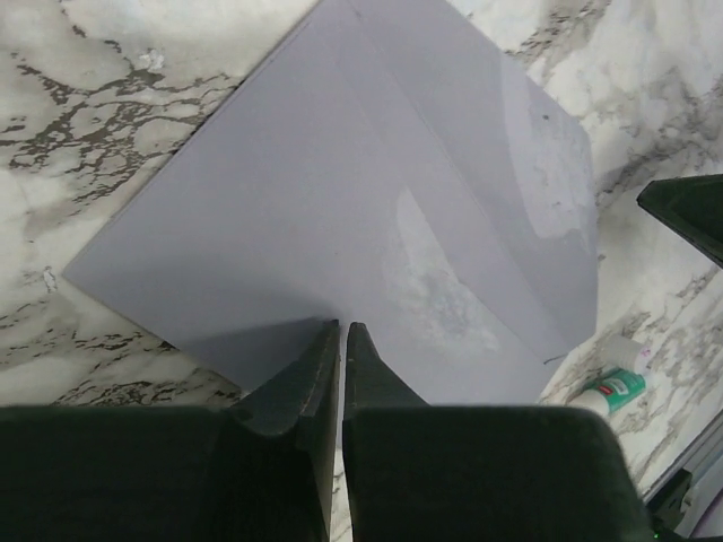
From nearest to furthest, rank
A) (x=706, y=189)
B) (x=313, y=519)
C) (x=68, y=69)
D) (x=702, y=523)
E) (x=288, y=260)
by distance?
(x=313, y=519) < (x=68, y=69) < (x=288, y=260) < (x=706, y=189) < (x=702, y=523)

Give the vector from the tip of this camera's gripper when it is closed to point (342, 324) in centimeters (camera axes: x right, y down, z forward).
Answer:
(-0.1, -0.2, 1.0)

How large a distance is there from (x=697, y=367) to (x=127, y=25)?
50.8 centimetres

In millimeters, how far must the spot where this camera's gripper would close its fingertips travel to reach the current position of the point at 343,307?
12

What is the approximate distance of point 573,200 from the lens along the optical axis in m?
0.225

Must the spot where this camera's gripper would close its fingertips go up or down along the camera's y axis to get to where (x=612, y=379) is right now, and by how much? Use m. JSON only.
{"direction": "down", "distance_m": 0.050}

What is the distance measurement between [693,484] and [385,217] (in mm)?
572

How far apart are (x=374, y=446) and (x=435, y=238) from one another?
5.86 inches

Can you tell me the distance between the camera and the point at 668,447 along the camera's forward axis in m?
0.428

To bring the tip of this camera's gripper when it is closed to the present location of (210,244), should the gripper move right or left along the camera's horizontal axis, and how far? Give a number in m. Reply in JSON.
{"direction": "left", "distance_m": 0.038}

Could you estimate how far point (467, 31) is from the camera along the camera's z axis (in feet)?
0.530

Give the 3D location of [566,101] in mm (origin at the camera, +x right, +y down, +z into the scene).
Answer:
(94, -82, 204)

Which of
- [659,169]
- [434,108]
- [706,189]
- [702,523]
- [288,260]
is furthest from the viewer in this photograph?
[702,523]

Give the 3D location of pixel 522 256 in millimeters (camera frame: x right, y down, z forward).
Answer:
(76, -9, 214)

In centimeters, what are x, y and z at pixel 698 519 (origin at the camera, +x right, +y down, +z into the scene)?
(42.0, 30.7, 55.2)

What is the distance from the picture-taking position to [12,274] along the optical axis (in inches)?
4.07

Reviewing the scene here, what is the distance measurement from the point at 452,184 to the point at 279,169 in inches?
2.92

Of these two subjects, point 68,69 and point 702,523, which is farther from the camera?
point 702,523

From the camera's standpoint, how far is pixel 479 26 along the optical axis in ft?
0.540

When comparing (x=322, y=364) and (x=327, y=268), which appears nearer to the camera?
(x=322, y=364)

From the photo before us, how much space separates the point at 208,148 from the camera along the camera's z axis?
0.392 ft

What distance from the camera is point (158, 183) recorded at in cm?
11.5

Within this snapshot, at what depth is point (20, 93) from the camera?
0.316 feet

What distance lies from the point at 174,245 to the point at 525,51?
0.518 ft

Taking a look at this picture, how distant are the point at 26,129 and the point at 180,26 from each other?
0.044m

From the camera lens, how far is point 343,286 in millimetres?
156

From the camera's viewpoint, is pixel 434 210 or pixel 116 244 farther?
pixel 434 210
